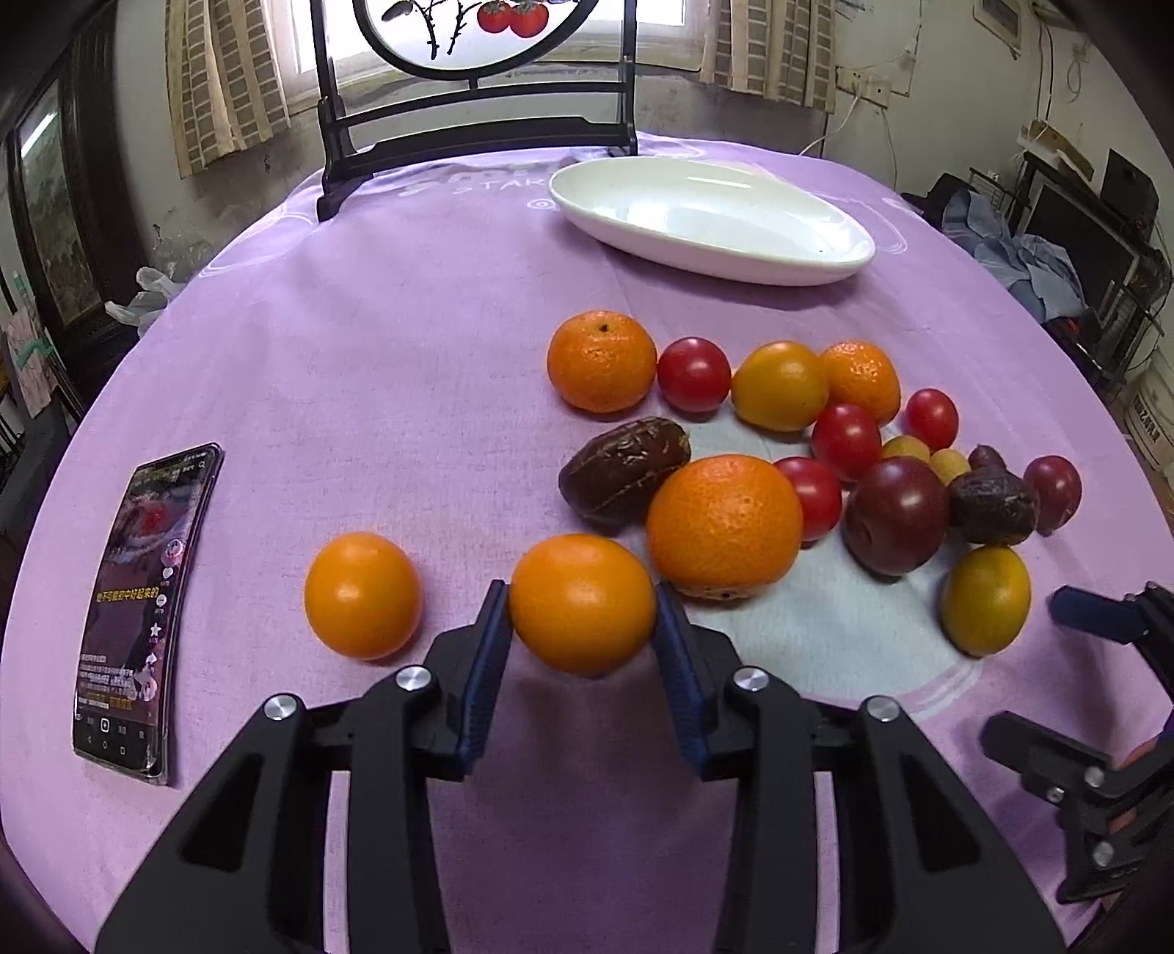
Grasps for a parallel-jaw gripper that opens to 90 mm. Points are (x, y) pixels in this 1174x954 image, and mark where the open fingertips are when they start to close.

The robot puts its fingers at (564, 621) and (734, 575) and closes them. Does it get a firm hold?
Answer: No

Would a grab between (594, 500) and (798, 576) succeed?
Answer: No

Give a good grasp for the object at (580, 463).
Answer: [[544, 479], [774, 633]]

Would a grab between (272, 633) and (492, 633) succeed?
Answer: Yes

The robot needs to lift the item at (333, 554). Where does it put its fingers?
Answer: [[313, 677], [434, 538]]

